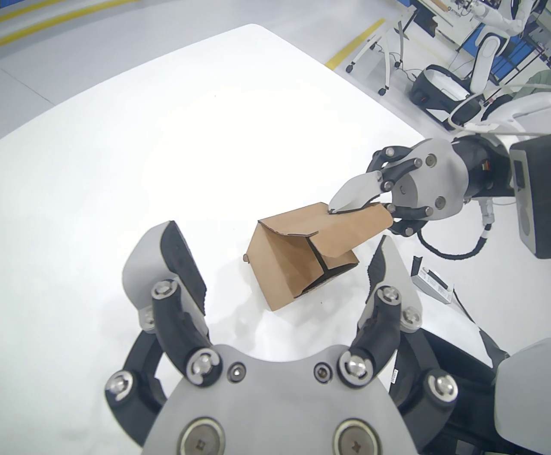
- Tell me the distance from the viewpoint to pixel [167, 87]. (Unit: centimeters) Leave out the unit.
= 33.9
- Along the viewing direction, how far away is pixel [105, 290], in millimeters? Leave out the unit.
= 201
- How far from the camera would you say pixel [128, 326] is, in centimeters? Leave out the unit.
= 19.5
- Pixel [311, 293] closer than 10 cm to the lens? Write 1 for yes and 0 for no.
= 0
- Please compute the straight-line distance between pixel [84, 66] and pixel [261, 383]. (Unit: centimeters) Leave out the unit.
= 179.3
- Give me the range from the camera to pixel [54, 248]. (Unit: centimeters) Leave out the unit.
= 19.9
